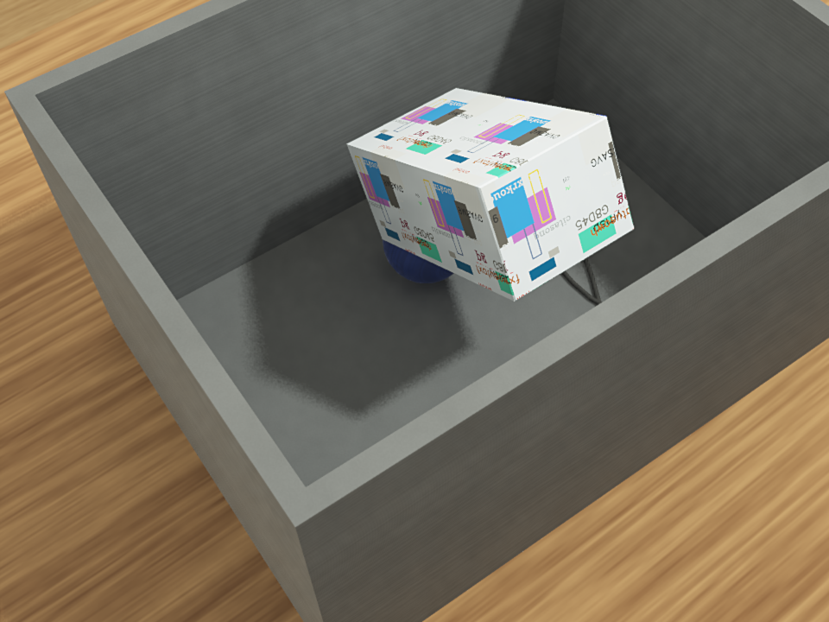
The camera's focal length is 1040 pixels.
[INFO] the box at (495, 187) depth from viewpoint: 0.53 meters
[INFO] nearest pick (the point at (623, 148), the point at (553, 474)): the point at (553, 474)
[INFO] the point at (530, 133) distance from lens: 0.57 meters
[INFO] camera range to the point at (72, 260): 0.77 meters
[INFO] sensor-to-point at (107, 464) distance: 0.67 meters
